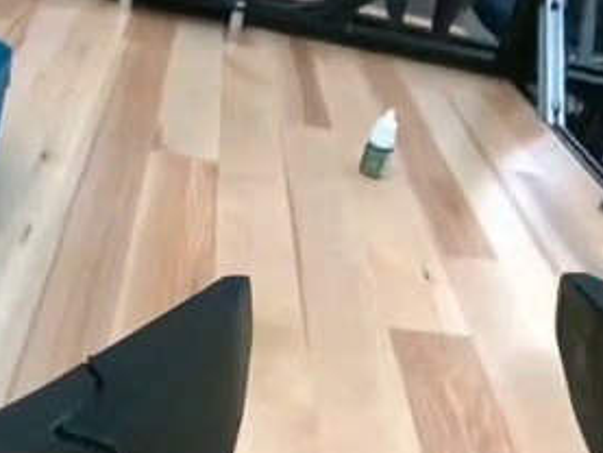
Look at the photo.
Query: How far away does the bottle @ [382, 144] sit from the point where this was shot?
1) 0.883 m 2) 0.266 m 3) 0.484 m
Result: 3) 0.484 m
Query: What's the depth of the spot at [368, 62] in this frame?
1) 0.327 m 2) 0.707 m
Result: 2) 0.707 m
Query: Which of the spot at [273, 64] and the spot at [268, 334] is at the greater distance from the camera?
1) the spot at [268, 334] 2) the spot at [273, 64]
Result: 2) the spot at [273, 64]
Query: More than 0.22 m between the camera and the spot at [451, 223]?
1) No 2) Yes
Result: 2) Yes
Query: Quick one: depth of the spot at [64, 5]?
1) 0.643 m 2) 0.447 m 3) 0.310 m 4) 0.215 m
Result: 1) 0.643 m
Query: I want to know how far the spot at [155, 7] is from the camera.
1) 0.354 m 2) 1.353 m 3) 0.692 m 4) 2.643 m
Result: 3) 0.692 m
